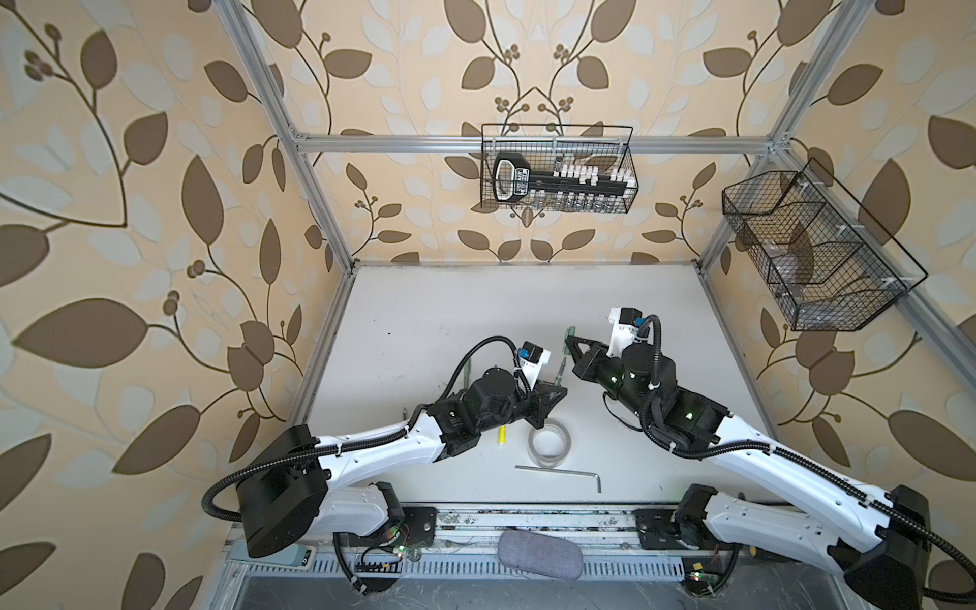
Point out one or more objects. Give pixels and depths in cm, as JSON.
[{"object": "grey fabric pouch", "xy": [542, 555], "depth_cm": 69.2}, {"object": "metal hex key", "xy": [562, 471], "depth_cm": 82.7}]
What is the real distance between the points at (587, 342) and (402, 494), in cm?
55.0
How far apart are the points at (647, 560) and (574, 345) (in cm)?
43.8
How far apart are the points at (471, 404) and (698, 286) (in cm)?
90.0
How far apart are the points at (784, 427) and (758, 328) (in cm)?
25.4
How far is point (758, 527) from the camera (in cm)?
55.5
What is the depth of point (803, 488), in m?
0.44
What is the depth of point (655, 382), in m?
0.51
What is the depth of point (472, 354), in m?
0.73
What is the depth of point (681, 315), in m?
1.09
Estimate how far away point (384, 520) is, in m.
0.63
